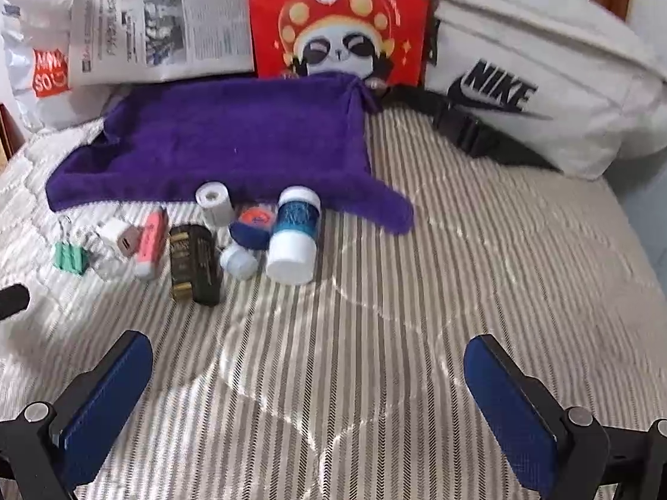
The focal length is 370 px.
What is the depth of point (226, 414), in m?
0.21
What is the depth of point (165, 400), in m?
0.22
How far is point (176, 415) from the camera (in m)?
0.21
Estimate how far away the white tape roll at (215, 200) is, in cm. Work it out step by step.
Actual size ≈ 4.3 cm
Edge pixels: (206, 183), (223, 227)
Apparent size = √((223 - 206)² + (227 - 183)²) = 47 px
Distance = focal length · actual size / apparent size = 370 · 4.3 / 47 = 33.9 cm
